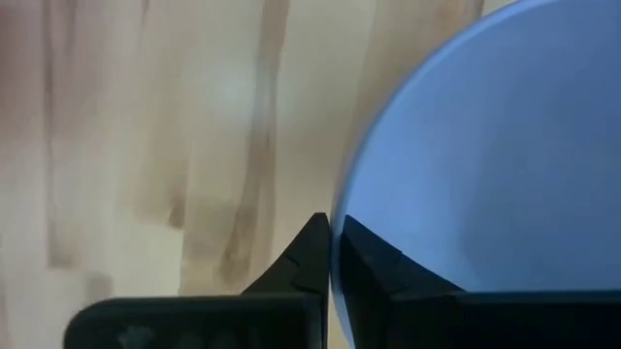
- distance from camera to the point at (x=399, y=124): 0.106 m
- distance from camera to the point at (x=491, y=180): 0.128 m
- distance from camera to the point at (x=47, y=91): 0.181 m
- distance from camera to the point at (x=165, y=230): 0.196 m
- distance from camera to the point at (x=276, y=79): 0.174 m
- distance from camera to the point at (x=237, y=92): 0.176 m
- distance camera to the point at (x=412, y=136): 0.109 m
